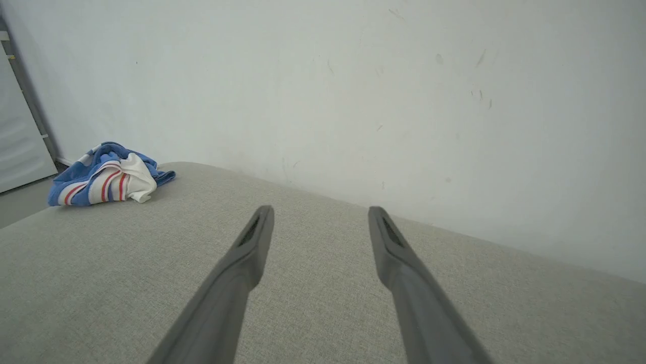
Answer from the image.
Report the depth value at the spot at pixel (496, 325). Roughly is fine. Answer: About 10 in
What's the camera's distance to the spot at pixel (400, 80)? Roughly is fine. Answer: About 18 in
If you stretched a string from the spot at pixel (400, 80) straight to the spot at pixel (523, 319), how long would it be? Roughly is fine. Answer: About 16 in
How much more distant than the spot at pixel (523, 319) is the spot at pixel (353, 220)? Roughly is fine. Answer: About 6 in
